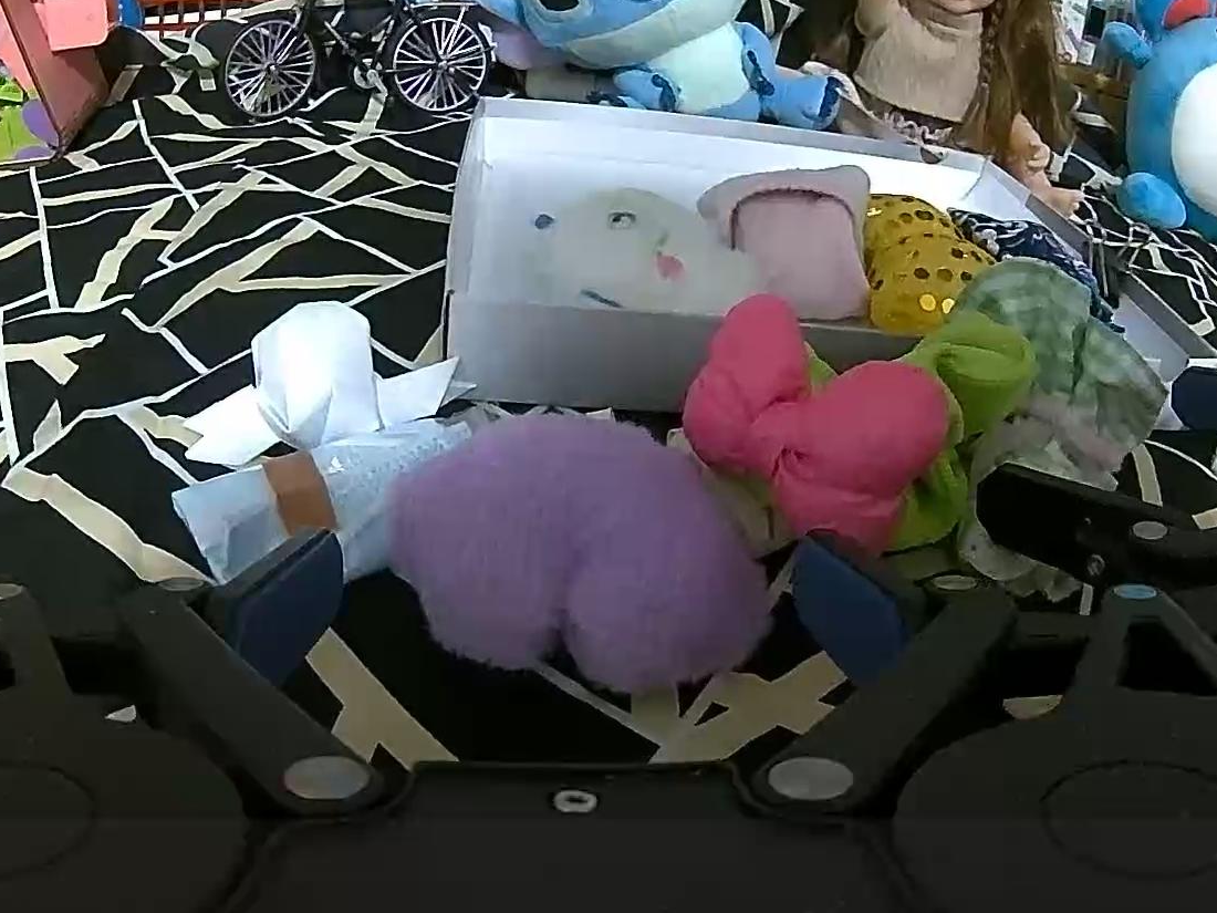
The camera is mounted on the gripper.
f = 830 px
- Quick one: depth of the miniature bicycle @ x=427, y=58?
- Around 0.516 m
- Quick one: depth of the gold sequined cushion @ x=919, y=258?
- Around 0.297 m
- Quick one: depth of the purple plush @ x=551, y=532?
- Around 0.160 m
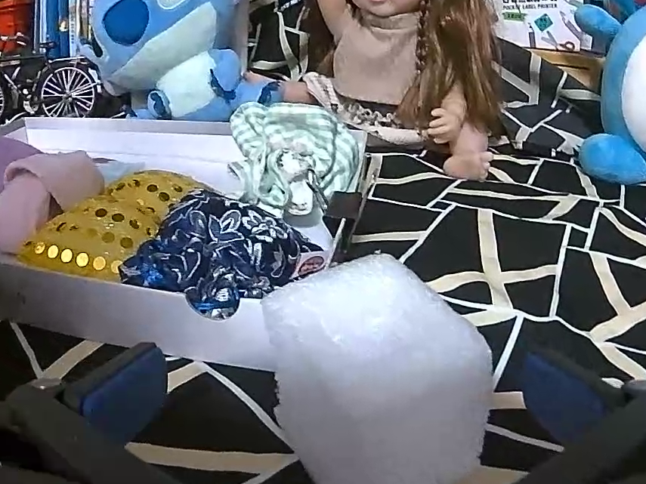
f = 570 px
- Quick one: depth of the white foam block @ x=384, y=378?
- Around 0.141 m
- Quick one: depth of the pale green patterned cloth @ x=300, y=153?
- Around 0.324 m
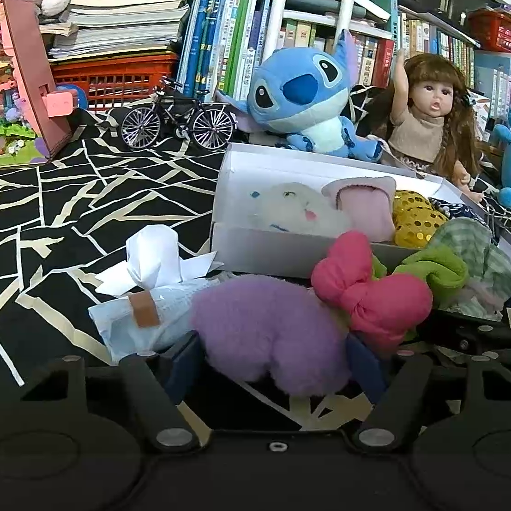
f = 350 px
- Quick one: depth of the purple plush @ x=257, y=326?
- Around 0.141 m
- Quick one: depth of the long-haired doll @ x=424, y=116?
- Around 0.488 m
